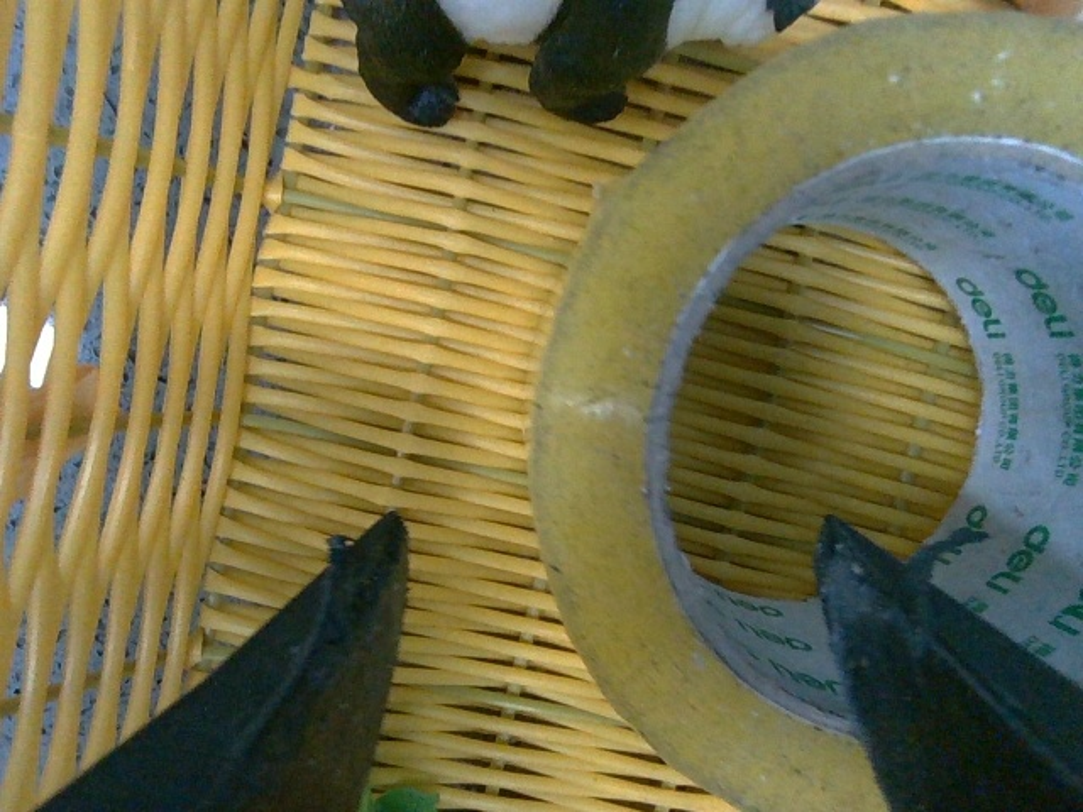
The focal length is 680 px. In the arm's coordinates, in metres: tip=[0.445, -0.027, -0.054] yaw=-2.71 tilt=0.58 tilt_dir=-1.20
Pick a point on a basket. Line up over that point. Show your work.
Basket: at (298, 351)
Going straight down, the gripper lands at: (609, 538)
Error right in the picture ≈ -0.056 m
Error up in the picture ≈ 0.031 m
Picture right, in the arm's axes = (cos(yaw), sin(yaw)) = (cos(-2.71), sin(-2.71)) = (-0.908, -0.418)
Picture up, in the arm's axes = (-sin(yaw), cos(yaw)) = (0.418, -0.908)
Move = error right × picture right + error up × picture up = -0.056 × (-0.908, -0.418) + 0.031 × (0.418, -0.908) = (0.064, -0.005) m
Target = tip + move = (0.445, -0.027) + (0.064, -0.005) = (0.509, -0.032) m
Distance to move = √(0.064² + (-0.005)²) = 0.064 m
Lined up before moving (within 0.02 m)? 0.064 ≥ 0.02, so no
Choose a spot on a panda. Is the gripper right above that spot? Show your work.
Panda: at (596, 43)
Going straight down, the gripper lands at: (609, 538)
Error right in the picture ≈ -0.005 m
Error up in the picture ≈ 0.071 m
Picture right, in the arm's axes = (cos(yaw), sin(yaw)) = (cos(-2.71), sin(-2.71)) = (-0.908, -0.418)
Picture up, in the arm's axes = (-sin(yaw), cos(yaw)) = (0.418, -0.908)
Move = error right × picture right + error up × picture up = -0.005 × (-0.908, -0.418) + 0.071 × (0.418, -0.908) = (0.034, -0.062) m
Target = tip + move = (0.445, -0.027) + (0.034, -0.062) = (0.479, -0.089) m
Distance to move = √(0.034² + (-0.062)²) = 0.071 m
Lined up (within 0.02 m)? 0.071 ≥ 0.02, so no
